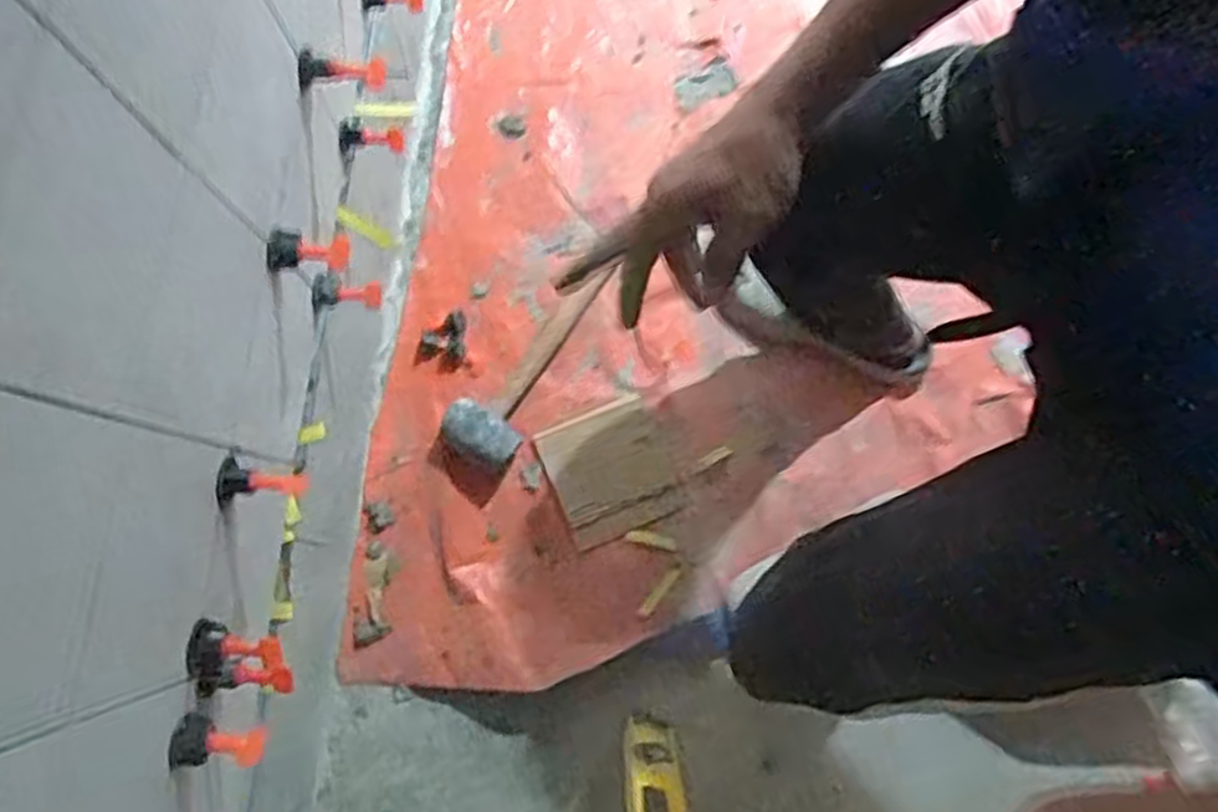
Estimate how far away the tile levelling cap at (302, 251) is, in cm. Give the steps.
Endpoints: (265, 251), (350, 251)
Real span ≈ 6.6 cm
Span in the image = 350 - 265 = 85 px
Focal length ≈ 890 px
Depth = focal length × real span / span in the image = 890 × 6.6 / 85 = 69.1 cm
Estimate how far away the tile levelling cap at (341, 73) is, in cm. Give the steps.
Endpoints: (296, 71), (386, 67)
Real span ≈ 7.2 cm
Span in the image = √((386 - 296)² + (71 - 67)²) = 90 px
Depth = focal length × real span / span in the image = 890 × 7.2 / 90 = 71.2 cm
